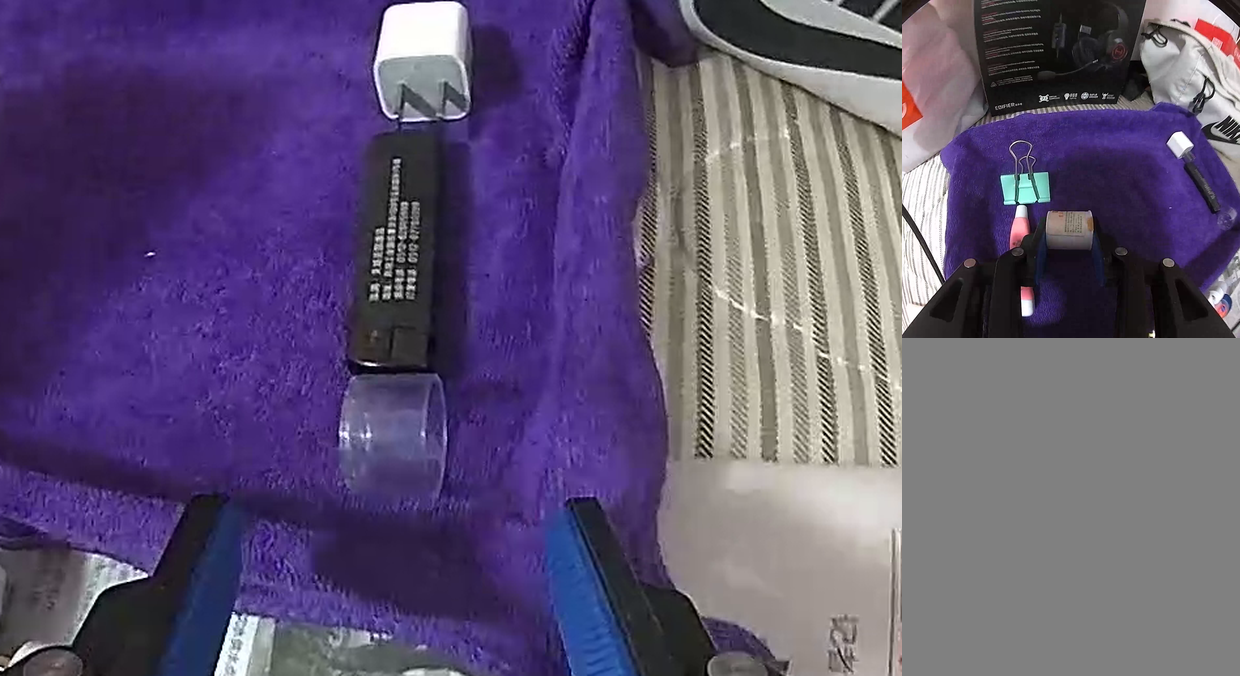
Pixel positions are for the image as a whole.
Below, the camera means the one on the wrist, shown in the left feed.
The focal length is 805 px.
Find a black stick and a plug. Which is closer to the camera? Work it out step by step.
Black stick: at (402, 252), depth ≈ 20.4 cm
Plug: at (424, 60), depth ≈ 22.7 cm
Compare the depths: 20.4 < 22.7
Answer: black stick
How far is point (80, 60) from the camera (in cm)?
30.1
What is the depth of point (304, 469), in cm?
18.7
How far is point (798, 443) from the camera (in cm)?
17.3
